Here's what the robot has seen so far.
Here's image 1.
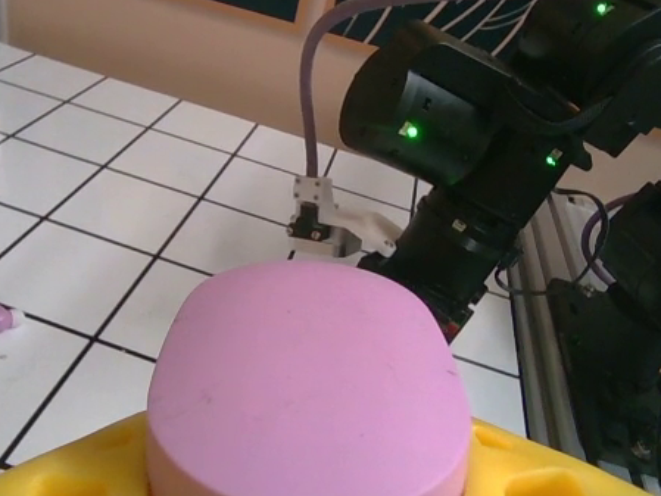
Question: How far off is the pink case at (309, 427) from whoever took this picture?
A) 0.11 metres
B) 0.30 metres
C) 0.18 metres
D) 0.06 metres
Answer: D)

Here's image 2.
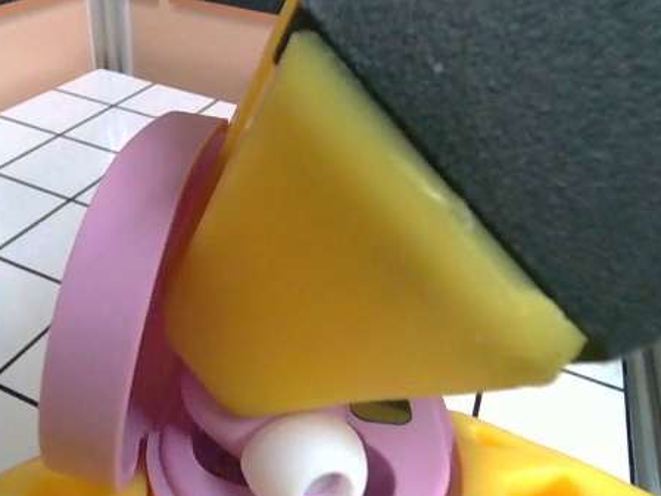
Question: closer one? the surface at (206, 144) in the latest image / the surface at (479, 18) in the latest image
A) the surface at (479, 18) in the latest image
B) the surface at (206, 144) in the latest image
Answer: A)

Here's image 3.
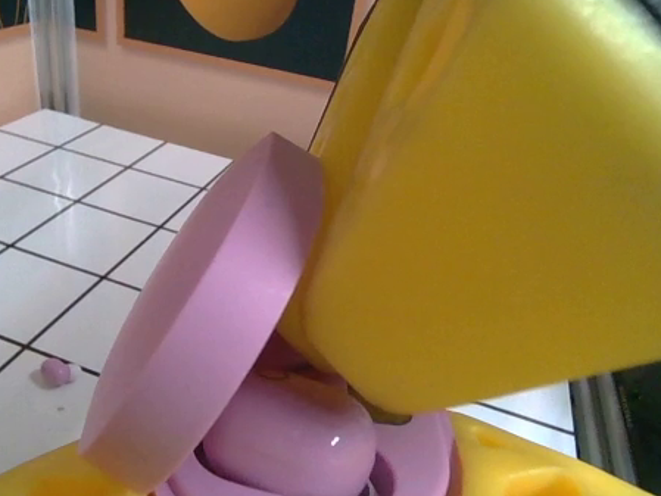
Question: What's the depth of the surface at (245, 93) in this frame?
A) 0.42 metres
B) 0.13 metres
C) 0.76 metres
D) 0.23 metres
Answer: C)

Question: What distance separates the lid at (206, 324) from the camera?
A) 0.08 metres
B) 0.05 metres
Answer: B)

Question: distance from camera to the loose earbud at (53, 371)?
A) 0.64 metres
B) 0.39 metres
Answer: B)

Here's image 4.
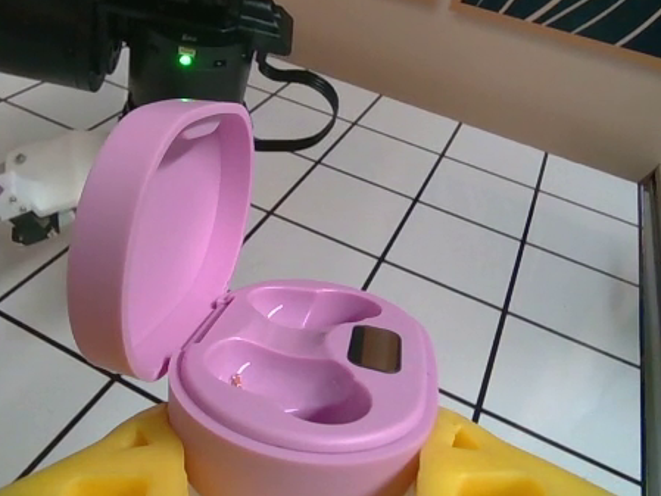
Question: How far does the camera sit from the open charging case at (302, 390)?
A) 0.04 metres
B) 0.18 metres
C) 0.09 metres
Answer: C)

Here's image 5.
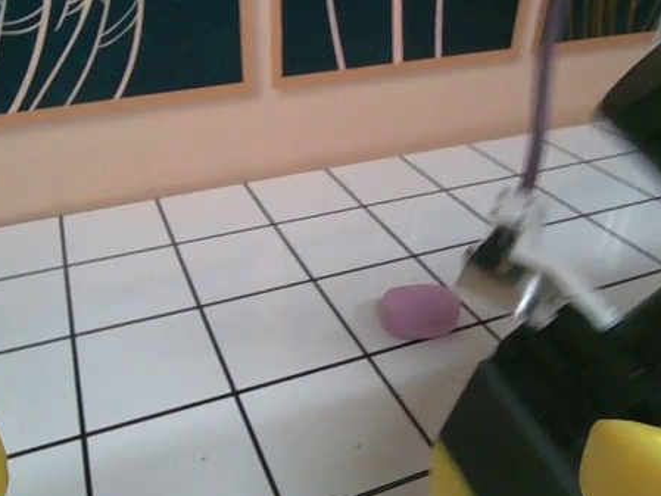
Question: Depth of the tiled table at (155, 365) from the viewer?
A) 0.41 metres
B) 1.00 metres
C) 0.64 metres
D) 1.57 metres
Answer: A)

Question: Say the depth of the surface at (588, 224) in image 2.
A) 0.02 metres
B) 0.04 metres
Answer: B)

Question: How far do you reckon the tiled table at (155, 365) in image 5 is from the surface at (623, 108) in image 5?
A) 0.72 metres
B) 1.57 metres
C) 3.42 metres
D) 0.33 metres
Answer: D)

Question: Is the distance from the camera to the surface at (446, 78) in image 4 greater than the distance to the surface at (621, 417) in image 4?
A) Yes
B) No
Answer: A)

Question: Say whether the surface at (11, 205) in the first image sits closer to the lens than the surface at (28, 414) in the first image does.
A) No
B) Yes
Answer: A)

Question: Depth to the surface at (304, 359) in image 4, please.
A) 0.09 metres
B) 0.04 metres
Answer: A)

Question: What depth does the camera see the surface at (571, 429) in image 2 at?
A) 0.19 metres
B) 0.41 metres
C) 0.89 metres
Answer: B)

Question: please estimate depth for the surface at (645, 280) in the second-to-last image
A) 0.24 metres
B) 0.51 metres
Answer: B)

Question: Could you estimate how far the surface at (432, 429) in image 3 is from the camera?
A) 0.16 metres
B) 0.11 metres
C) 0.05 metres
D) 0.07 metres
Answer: D)

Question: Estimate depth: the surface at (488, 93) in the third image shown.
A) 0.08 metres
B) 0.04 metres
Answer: B)

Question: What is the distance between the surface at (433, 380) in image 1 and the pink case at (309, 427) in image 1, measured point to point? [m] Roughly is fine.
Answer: 0.02 metres.

